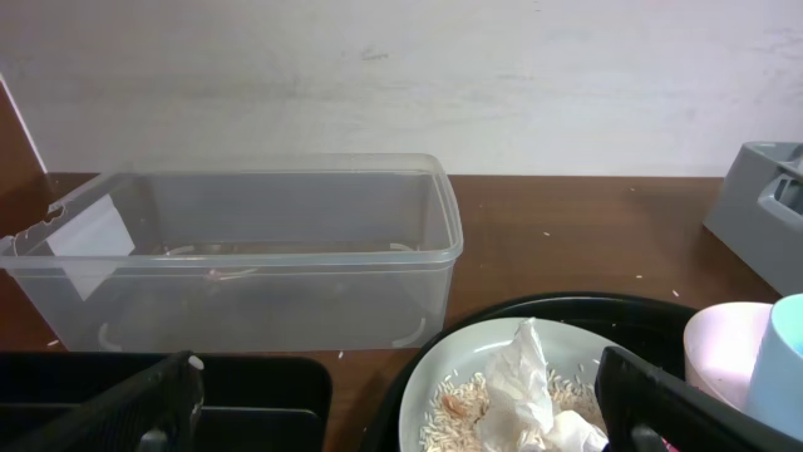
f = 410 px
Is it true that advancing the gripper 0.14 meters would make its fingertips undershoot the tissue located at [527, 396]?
No.
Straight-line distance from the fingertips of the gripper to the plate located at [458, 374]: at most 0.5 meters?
Yes.
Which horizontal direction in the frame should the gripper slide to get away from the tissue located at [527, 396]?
left
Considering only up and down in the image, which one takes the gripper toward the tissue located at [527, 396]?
down
